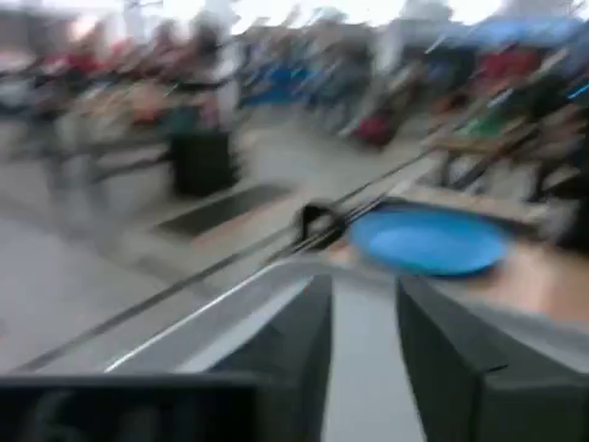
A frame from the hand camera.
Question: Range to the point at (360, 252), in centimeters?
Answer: Approximately 60.4 cm.

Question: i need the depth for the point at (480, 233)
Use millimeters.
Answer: Approximately 637 mm.

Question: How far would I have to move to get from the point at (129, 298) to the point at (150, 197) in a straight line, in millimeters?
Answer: Approximately 1658 mm.

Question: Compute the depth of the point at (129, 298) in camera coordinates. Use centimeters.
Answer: Approximately 211.9 cm.

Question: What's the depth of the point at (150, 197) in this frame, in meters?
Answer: Approximately 3.607 m.

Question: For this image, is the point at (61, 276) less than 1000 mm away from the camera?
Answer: Nope.

